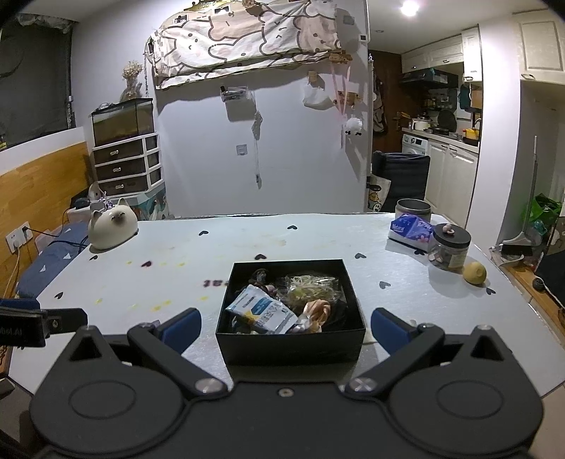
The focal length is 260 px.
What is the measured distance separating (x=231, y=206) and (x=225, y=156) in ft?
0.94

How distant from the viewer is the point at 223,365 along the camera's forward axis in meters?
0.35

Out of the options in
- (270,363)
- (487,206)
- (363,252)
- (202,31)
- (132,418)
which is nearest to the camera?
(132,418)

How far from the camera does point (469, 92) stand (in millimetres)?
1960

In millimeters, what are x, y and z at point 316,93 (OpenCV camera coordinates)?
(141, -754, 1142)

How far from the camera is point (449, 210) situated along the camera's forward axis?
2118mm

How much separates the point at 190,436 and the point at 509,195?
6.518ft

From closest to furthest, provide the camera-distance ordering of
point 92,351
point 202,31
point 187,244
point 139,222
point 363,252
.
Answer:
point 92,351 → point 363,252 → point 187,244 → point 139,222 → point 202,31

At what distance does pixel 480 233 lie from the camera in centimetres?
165.4

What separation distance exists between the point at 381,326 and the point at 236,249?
22.14 inches

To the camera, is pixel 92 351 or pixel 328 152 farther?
pixel 328 152

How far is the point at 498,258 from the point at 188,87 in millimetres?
2185

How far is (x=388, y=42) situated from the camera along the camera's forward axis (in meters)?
2.19

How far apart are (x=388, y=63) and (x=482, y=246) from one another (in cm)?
257.5

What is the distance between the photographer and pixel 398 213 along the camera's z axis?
0.73m

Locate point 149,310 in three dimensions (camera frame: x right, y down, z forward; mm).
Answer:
(-269, 126, 447)

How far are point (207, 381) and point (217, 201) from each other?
1451mm

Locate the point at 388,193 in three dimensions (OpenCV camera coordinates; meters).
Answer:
(0.587, -0.302, 1.438)

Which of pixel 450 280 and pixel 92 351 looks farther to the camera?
pixel 450 280

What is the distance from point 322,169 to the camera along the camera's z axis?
134.5 centimetres

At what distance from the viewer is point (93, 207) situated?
1.10m

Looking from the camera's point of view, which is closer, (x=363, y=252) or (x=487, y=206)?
(x=363, y=252)

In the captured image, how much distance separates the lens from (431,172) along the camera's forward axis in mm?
2383
